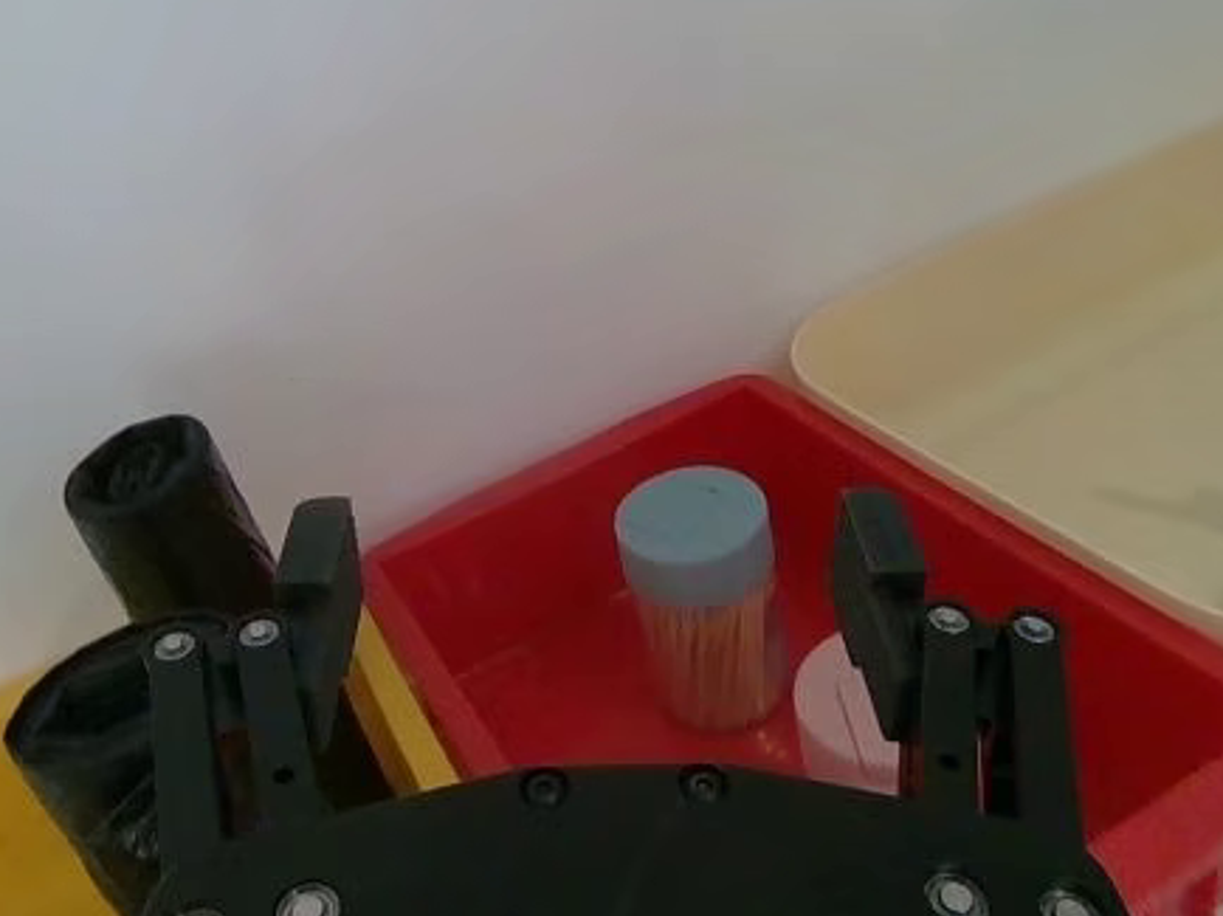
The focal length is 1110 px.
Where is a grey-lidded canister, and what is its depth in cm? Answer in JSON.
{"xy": [697, 553], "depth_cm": 35.3}
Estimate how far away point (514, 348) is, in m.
0.416
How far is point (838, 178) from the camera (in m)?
0.461
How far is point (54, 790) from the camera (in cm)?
20.9
